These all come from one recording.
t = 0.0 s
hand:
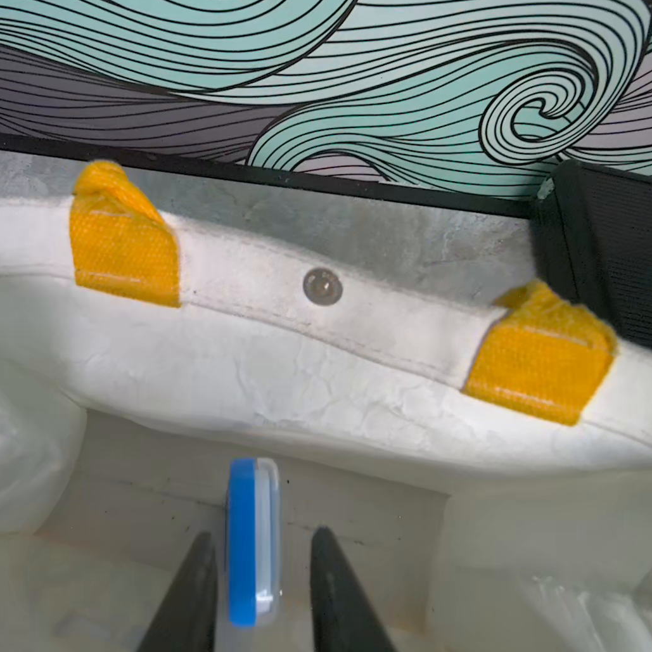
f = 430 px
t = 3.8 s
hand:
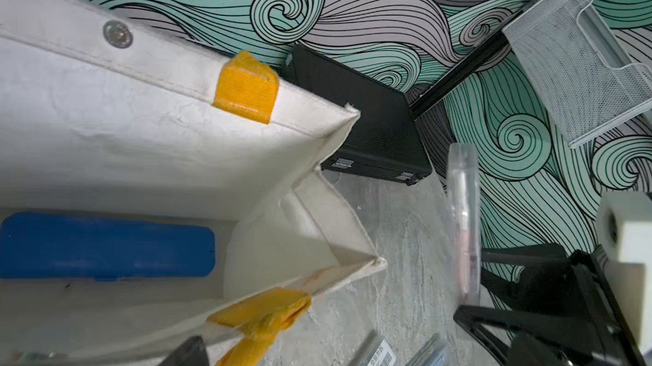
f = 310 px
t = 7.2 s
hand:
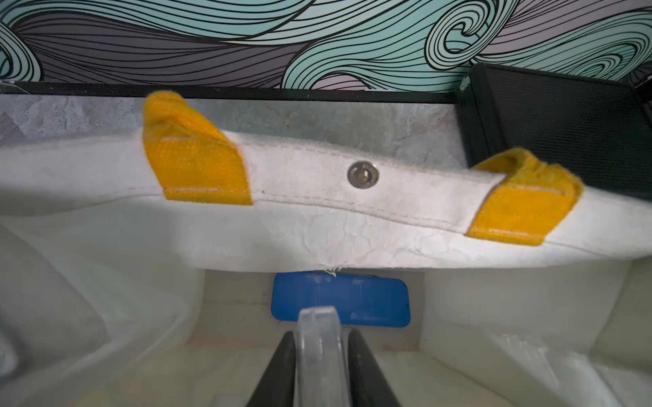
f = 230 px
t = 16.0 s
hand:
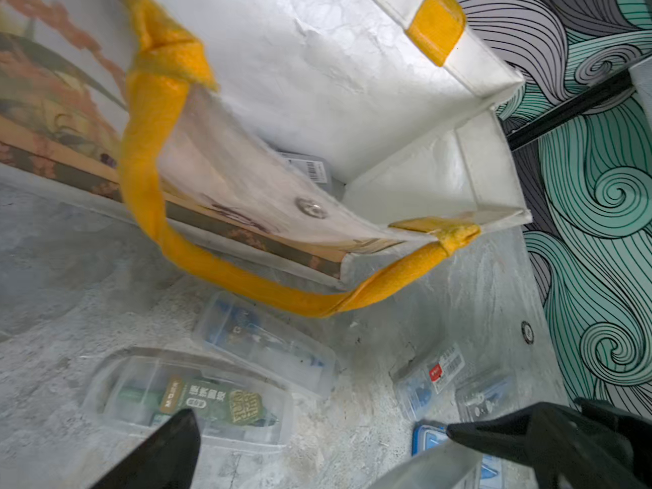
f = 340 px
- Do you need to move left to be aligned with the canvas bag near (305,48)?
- Yep.
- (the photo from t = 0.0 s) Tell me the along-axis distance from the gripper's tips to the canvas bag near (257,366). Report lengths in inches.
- 2.8 in.
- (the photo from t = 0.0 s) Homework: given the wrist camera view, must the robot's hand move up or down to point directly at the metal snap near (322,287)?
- Up.
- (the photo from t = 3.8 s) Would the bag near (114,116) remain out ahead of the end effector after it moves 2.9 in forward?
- Yep.
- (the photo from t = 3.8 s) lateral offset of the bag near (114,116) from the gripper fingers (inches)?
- 5.7 in to the left.
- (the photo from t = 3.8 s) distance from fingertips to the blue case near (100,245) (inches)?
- 10.9 in.
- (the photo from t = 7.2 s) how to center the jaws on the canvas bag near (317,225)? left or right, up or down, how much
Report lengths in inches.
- 0.1 in to the left / 1.2 in up.
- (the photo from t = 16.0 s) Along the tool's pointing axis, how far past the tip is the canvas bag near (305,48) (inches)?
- 8.2 in.
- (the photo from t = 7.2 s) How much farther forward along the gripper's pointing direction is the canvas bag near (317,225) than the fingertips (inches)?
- 1.4 in.
